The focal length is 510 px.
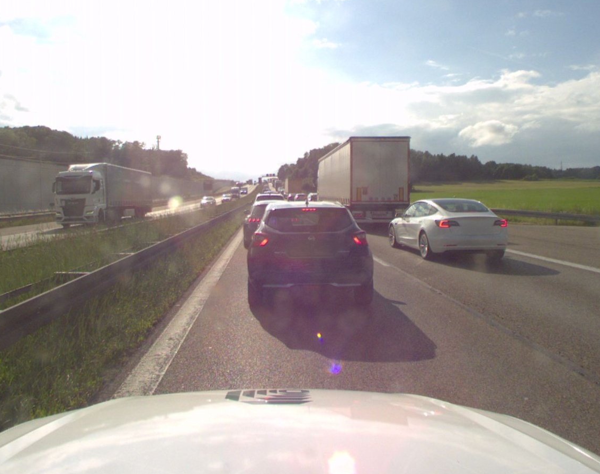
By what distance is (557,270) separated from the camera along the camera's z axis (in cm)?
1066

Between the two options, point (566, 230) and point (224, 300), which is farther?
point (566, 230)

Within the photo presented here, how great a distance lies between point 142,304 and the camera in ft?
19.1

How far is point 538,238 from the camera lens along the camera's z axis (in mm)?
17934

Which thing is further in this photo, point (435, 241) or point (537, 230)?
point (537, 230)

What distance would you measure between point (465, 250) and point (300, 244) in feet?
19.5

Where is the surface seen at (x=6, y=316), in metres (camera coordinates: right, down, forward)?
(-2.16, 0.57, 3.64)

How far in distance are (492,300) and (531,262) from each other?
4794 millimetres

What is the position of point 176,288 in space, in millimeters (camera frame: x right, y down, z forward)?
(-1971, 789, 8004)

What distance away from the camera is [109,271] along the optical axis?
6.12m

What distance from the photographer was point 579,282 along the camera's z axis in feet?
30.2

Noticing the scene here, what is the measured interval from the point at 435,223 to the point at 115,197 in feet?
91.8

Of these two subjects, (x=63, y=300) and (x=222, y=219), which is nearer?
(x=63, y=300)

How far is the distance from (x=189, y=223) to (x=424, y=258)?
677 cm

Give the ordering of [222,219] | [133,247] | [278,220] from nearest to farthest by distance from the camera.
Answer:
[278,220] < [133,247] < [222,219]

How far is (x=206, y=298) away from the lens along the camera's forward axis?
7703 mm

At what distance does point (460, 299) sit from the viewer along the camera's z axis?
25.4 feet

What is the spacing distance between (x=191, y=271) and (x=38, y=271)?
4.68m

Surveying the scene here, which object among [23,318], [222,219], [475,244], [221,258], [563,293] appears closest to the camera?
[23,318]

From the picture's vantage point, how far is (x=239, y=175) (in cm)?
677

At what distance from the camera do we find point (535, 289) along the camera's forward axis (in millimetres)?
8561

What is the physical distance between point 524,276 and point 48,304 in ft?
27.0

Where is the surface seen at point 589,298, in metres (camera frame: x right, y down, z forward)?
(4.09, 0.83, 7.81)
